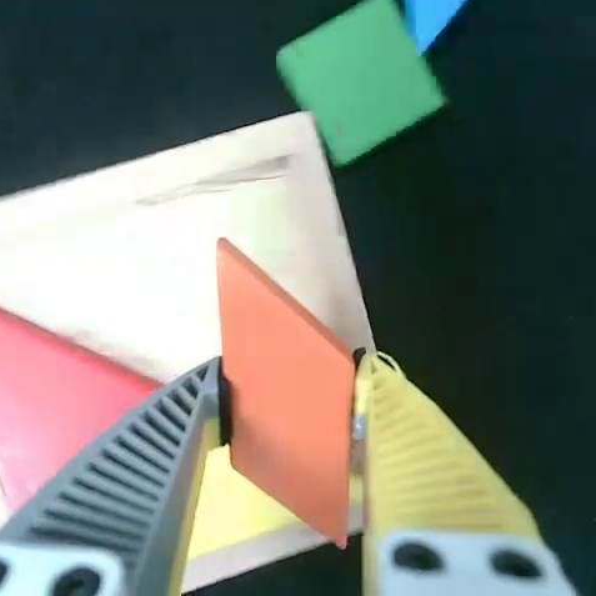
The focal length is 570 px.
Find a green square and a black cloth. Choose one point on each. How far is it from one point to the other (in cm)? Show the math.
Green square: pixel (357, 71), depth ~ 15.8 cm
Black cloth: pixel (510, 224), depth ~ 17.6 cm
Offset across the image ~ 6.4 cm
Depth offset = 17.6 - 15.8 = 1.8 cm
Straight-line distance = sqrt(offset across the image**2 + depth offset**2) = sqrt(6.4**2 + 1.8**2) = 6.6 cm
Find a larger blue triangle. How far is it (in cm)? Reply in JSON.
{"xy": [432, 21], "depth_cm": 16.1}
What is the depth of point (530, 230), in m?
0.18
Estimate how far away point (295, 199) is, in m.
0.16
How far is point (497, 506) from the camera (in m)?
0.09
